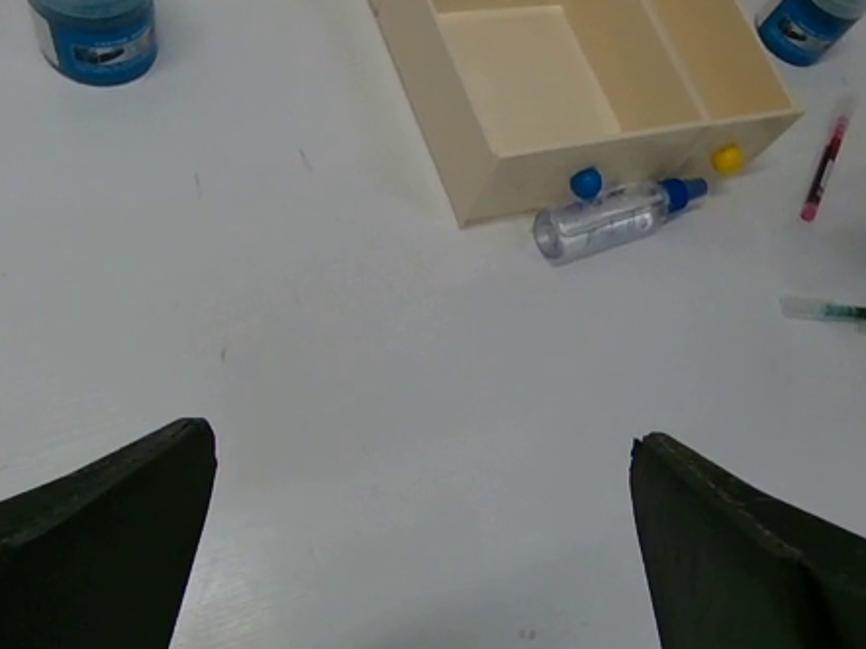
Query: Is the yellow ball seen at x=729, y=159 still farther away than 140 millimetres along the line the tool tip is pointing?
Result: Yes
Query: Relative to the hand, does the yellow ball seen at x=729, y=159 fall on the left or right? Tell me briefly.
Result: The answer is right.
